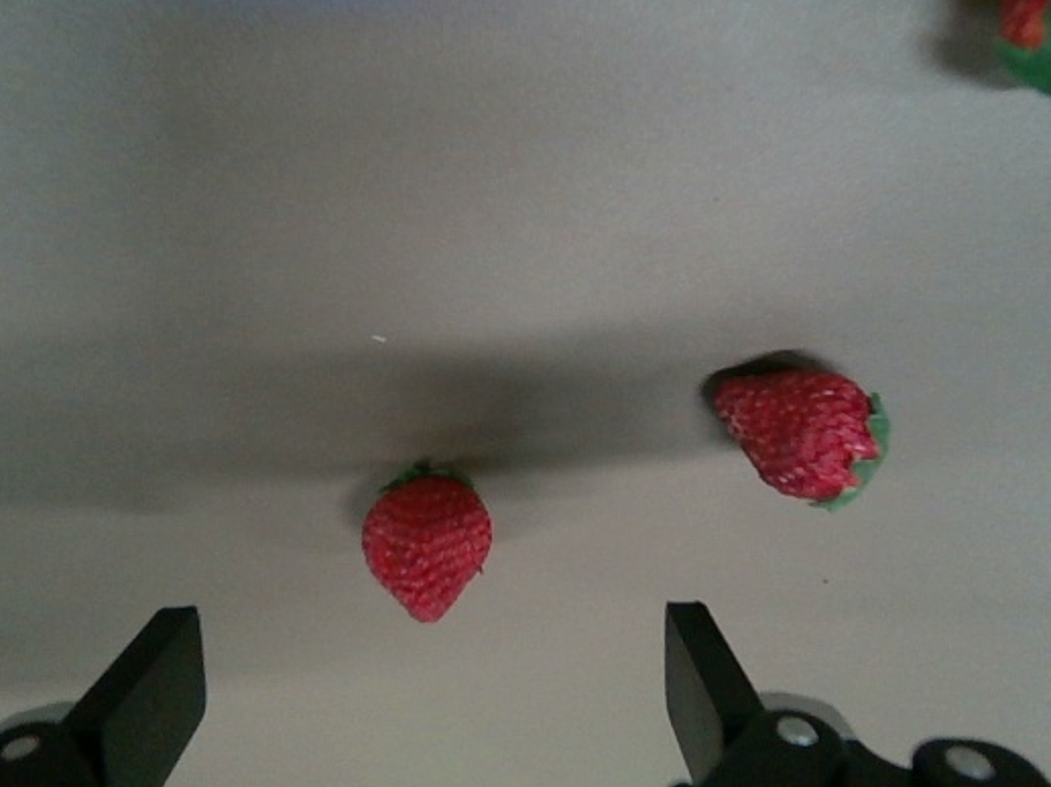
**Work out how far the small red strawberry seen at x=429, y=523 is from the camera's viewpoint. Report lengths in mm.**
187 millimetres.

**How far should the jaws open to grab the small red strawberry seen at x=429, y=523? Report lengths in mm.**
30 millimetres.

